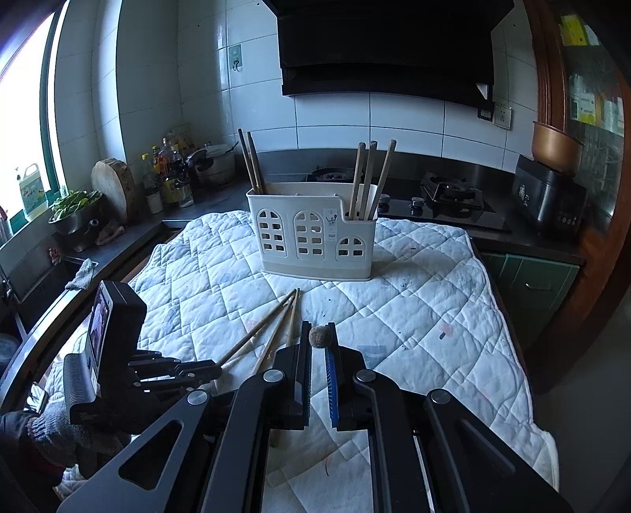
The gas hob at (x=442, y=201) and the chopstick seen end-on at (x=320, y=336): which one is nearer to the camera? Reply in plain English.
Looking at the gas hob at (x=442, y=201) and the chopstick seen end-on at (x=320, y=336), what sits nearer the lens is the chopstick seen end-on.
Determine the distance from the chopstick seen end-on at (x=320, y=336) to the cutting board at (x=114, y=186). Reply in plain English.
In the real scene, the chopstick seen end-on at (x=320, y=336) and the cutting board at (x=114, y=186) are separated by 975 mm, point to point.
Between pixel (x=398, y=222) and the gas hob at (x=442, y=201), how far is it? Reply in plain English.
Taking depth into account, the gas hob at (x=442, y=201) and pixel (x=398, y=222) are 305 mm apart.
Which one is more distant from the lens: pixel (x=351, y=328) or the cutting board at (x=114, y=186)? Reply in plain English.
In this photo, of pixel (x=351, y=328) and the cutting board at (x=114, y=186), the more distant one is the cutting board at (x=114, y=186).
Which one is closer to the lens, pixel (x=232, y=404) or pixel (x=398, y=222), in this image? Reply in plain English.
Looking at pixel (x=232, y=404) and pixel (x=398, y=222), what sits nearer the lens is pixel (x=232, y=404).
